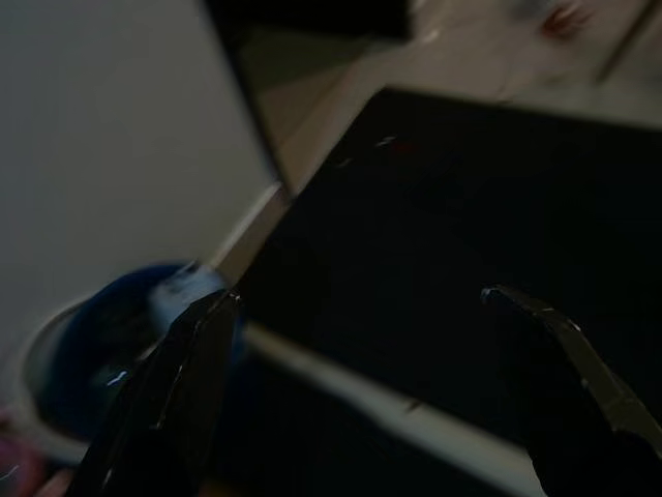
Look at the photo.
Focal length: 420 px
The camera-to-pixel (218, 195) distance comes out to 914 millimetres.
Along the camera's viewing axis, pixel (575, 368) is 73 millimetres out.
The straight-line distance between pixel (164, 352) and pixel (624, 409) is 78 millimetres.
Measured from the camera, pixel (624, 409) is 66 millimetres away.
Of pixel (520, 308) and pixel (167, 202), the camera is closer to pixel (520, 308).
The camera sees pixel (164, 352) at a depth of 77 millimetres.
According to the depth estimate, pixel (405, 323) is 898 millimetres from the camera.
